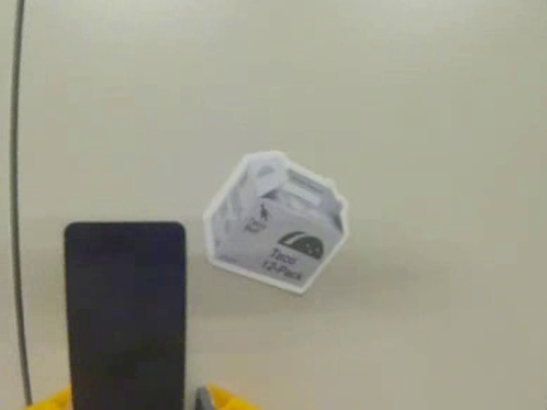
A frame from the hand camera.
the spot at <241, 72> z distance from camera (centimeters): 14.3
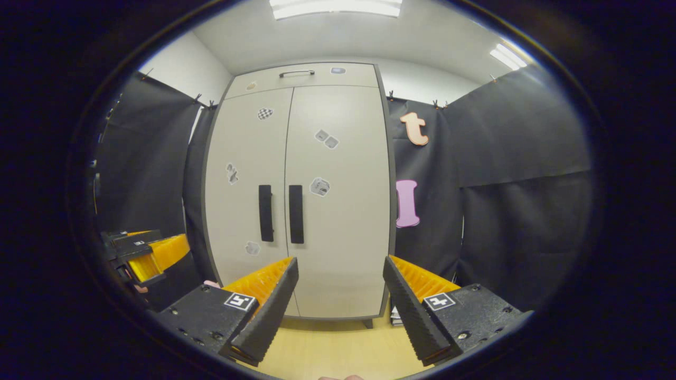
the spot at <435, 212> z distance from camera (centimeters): 96.6
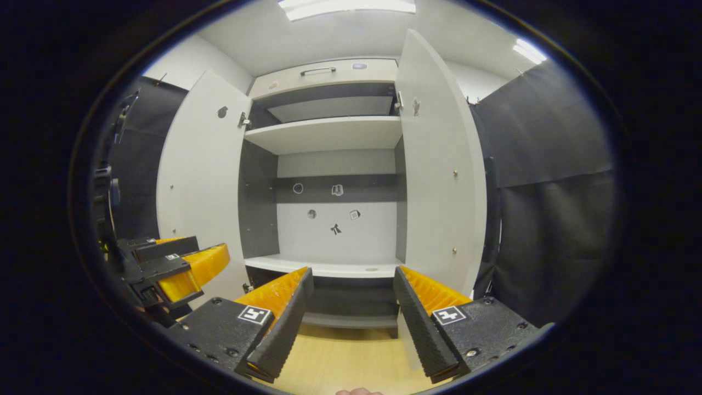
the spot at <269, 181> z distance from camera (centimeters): 65.7
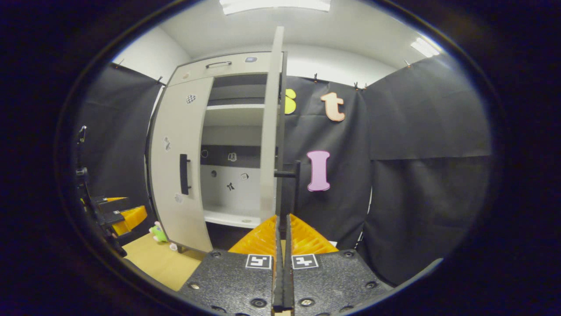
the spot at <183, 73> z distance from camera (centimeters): 38.5
